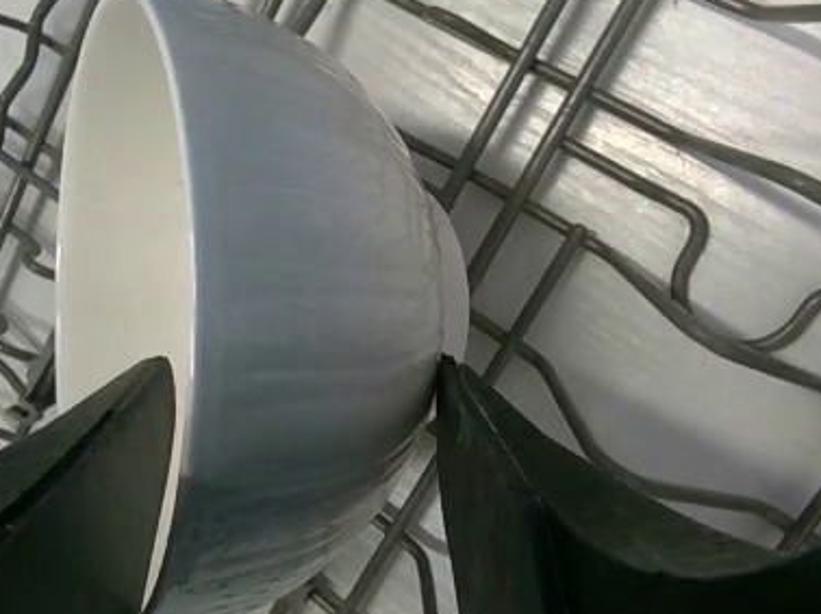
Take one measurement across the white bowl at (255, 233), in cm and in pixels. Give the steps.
Actual size ≈ 9.5 cm
Edges: (261, 20), (261, 604)
Size in pixels = 604 − 20 = 584 px
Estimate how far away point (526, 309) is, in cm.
19.9
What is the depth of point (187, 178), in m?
0.11
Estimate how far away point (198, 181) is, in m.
0.11
